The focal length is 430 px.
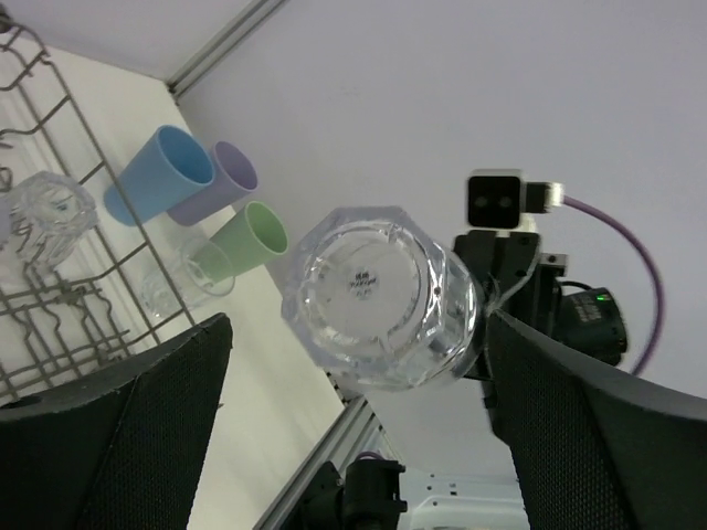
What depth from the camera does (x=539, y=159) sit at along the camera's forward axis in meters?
0.693

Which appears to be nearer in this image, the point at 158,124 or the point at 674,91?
the point at 674,91

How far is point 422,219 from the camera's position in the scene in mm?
770

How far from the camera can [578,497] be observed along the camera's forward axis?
84mm

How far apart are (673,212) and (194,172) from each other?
27.51 inches

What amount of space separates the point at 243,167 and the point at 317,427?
17.07 inches

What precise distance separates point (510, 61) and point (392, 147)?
9.08 inches

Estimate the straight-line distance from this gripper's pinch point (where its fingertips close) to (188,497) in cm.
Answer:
7.1

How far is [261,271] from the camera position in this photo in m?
0.787

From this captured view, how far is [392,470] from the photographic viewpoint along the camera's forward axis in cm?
54.0

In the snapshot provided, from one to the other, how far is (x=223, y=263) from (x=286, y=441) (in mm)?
275

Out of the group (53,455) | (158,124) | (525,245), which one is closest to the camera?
(53,455)

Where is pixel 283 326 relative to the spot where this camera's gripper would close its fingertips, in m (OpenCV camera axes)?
(-0.133, 0.087, 0.613)

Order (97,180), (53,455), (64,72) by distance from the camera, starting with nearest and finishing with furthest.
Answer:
(53,455)
(97,180)
(64,72)

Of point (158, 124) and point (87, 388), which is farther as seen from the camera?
point (158, 124)

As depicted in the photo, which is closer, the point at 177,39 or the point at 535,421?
the point at 535,421

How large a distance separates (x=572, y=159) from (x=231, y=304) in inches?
22.88

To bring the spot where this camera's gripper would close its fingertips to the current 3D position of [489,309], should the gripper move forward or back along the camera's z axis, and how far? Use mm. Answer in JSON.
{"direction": "forward", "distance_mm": 82}

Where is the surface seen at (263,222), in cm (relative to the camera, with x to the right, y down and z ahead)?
(-14.5, -6.6, 65.1)

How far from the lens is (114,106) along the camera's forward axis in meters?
0.658

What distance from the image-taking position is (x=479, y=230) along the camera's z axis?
30.8 centimetres

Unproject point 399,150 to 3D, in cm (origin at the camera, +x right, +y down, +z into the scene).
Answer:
(6.9, -20.4, 76.2)

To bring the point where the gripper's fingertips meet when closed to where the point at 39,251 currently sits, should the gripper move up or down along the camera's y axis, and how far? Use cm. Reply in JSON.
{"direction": "up", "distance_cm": 3.3}

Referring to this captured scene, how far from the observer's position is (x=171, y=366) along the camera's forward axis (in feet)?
0.344

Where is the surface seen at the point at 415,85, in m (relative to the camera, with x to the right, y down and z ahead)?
(0.095, -0.308, 0.734)

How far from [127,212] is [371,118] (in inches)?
16.93

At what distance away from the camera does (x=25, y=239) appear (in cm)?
39.1
